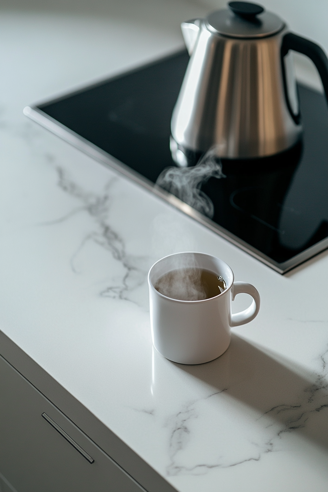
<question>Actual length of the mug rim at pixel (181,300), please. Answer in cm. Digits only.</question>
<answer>8</answer>
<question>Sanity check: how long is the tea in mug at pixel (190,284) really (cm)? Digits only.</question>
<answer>7</answer>
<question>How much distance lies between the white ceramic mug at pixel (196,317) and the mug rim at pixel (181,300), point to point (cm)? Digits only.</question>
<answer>2</answer>
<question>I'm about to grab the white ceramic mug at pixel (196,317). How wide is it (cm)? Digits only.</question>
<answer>10</answer>
